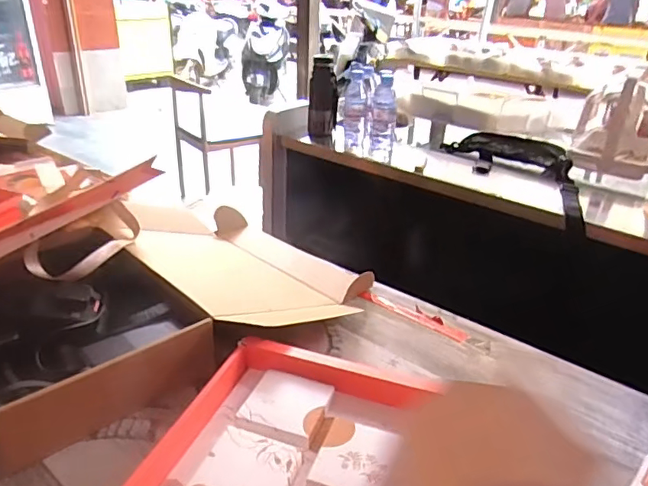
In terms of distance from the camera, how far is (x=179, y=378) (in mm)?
659

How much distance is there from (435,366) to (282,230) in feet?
3.07

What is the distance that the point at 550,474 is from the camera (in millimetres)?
203

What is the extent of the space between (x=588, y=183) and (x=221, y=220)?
879mm

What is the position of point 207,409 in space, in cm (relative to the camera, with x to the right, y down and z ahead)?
(-13.0, 18.6, 58.6)

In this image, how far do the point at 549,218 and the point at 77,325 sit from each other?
0.86m

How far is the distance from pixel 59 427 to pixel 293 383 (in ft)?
0.85

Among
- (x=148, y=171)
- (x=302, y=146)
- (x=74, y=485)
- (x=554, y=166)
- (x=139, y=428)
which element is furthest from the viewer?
(x=302, y=146)

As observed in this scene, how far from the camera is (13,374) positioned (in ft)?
2.10

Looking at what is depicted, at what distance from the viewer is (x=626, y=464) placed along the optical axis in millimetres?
588

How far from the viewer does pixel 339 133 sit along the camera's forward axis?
146.4cm

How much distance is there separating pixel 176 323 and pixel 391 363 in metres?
0.30

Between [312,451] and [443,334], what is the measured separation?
34.5 cm

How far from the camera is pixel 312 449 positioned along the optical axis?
54.2 cm

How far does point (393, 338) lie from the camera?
0.79 m

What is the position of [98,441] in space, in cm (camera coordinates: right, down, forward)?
(-25.8, 22.6, 59.9)

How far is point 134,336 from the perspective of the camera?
2.223 ft

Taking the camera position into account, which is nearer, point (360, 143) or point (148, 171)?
point (148, 171)

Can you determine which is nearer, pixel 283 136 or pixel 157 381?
pixel 157 381

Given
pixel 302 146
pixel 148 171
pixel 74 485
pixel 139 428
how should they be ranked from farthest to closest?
pixel 302 146 > pixel 148 171 > pixel 139 428 > pixel 74 485

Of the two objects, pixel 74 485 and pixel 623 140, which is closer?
pixel 74 485

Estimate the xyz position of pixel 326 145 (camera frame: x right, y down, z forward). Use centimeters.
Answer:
(0.7, -26.8, 144.4)

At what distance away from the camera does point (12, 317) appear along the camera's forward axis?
0.69 meters
